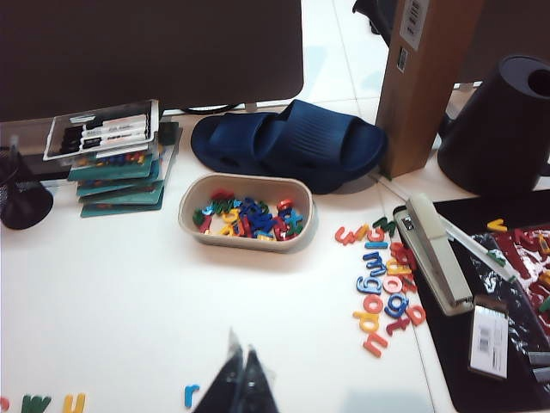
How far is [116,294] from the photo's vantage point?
0.54 metres

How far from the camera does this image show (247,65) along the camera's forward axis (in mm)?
654

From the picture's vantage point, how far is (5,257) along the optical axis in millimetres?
590

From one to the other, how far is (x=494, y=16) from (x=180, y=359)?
68.6cm

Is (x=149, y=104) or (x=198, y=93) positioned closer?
(x=149, y=104)

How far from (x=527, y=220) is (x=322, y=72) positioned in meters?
0.46

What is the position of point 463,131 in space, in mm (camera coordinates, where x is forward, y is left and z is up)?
(564, -264, 106)

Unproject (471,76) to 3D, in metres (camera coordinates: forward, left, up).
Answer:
(0.707, -0.344, 0.232)

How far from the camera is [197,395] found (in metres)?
0.46

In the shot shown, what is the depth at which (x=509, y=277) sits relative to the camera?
1.639ft

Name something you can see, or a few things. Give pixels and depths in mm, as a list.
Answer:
- stapler (436, 251): 487 mm

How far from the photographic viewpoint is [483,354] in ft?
1.45

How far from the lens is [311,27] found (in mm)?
897

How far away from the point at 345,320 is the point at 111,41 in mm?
535

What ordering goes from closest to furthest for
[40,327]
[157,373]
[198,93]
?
[157,373] → [40,327] → [198,93]

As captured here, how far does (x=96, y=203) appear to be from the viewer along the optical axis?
2.055 feet

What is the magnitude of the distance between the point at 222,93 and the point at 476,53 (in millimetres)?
443

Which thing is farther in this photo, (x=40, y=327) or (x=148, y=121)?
(x=148, y=121)
